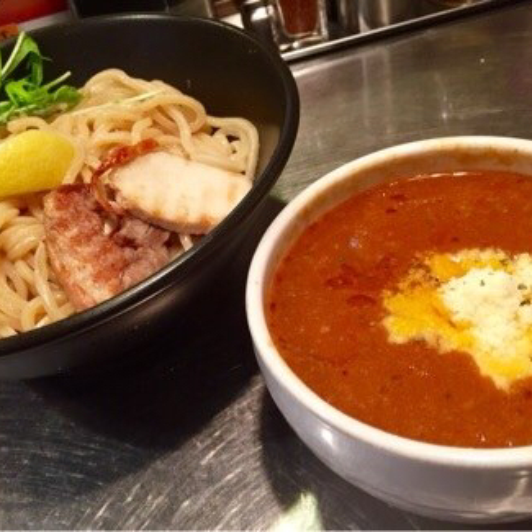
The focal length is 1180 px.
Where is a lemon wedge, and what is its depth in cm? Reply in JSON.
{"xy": [17, 167], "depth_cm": 50.2}
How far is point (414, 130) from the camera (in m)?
0.612
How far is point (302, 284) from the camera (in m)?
0.428
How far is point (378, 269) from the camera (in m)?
0.428
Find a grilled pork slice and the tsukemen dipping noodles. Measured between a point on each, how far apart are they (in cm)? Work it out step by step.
Grilled pork slice: pixel (177, 192), depth ~ 48.9 cm
Tsukemen dipping noodles: pixel (51, 198), depth ~ 49.2 cm
Difference across the image ~ 5.3 cm
Depth difference = 49.2 - 48.9 = 0.3 cm
Straight-line distance = sqrt(difference across the image**2 + depth difference**2) = sqrt(5.3**2 + 0.3**2) = 5.3 cm
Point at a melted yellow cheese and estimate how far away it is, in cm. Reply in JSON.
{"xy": [491, 308], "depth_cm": 40.4}
